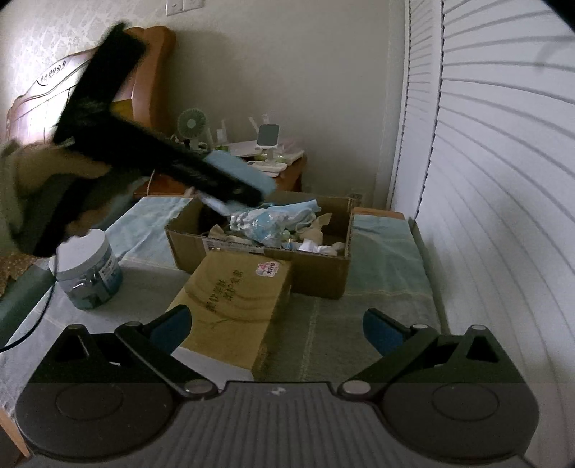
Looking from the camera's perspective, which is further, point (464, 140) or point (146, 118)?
point (146, 118)

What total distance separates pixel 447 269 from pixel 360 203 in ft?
2.498

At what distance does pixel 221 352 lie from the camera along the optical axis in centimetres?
18.9

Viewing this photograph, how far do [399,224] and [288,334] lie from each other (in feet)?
0.959

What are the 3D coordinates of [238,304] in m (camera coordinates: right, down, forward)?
(-0.034, 0.049, 0.227)

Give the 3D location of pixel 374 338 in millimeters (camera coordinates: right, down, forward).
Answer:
(45, 43, 115)

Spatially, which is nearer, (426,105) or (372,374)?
(372,374)

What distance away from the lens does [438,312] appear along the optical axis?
306mm

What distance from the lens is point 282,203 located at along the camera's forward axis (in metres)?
0.395

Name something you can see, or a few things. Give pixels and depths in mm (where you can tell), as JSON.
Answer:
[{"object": "blue masks", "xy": [237, 167]}, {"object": "box", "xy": [323, 274], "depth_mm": 282}, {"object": "lidded jar", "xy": [88, 268], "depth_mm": 271}]

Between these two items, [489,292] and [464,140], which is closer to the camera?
[489,292]

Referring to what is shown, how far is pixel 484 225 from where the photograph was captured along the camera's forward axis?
0.217 metres

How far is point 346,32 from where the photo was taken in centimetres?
66.2

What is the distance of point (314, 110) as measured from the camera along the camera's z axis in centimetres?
85.7

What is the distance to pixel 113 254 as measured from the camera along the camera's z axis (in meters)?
0.325

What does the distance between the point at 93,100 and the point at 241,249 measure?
0.213 meters

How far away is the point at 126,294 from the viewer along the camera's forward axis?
12.50 inches

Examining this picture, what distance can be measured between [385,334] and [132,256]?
0.397 metres
